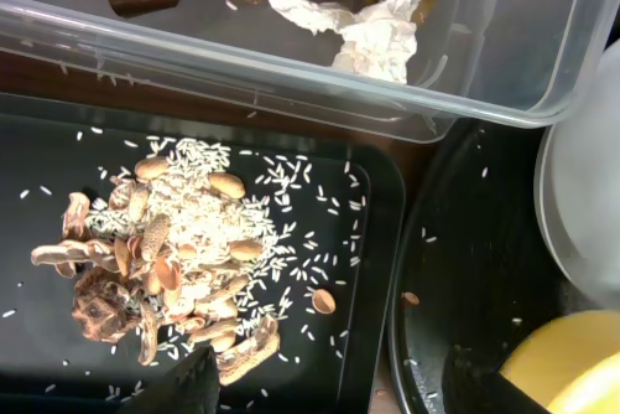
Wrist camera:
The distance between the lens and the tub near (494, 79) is 20.3cm.
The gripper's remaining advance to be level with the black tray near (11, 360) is 10.5cm.
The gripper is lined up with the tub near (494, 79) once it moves 8.2cm to the right and 4.8cm up.
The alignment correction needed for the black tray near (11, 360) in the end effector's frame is 19.0cm to the left and 10.4cm down.
